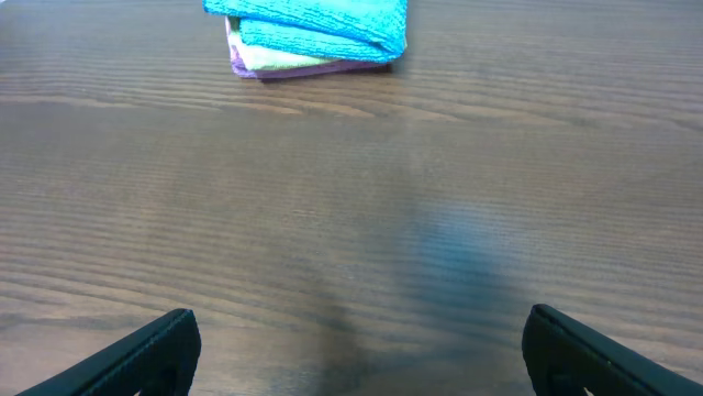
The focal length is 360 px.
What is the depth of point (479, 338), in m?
0.191
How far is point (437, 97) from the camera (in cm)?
31.0
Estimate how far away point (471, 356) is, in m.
0.186
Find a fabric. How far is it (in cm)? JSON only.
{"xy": [345, 29], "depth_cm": 27.8}
